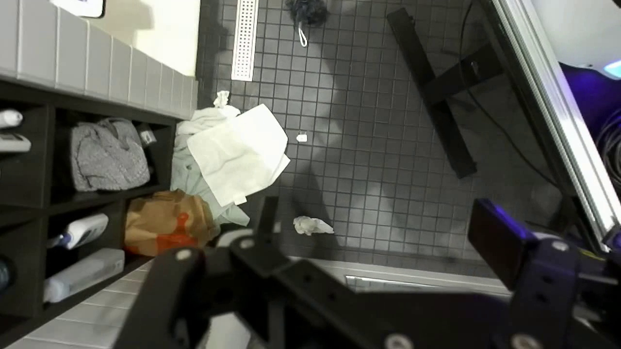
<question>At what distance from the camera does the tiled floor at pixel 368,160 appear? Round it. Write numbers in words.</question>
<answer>one hundred thirty-three centimetres</answer>
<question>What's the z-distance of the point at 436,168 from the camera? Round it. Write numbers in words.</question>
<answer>one hundred thirty-two centimetres</answer>
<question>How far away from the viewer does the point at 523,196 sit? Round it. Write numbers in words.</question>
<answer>one hundred thirty centimetres</answer>
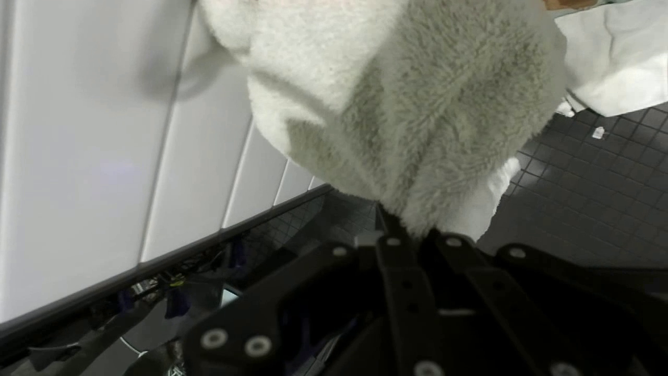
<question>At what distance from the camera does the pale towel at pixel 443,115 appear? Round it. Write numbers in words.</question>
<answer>fourteen centimetres</answer>
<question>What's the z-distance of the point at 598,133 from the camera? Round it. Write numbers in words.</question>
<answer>one hundred twenty-three centimetres</answer>
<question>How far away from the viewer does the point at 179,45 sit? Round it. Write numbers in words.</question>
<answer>eighteen centimetres</answer>
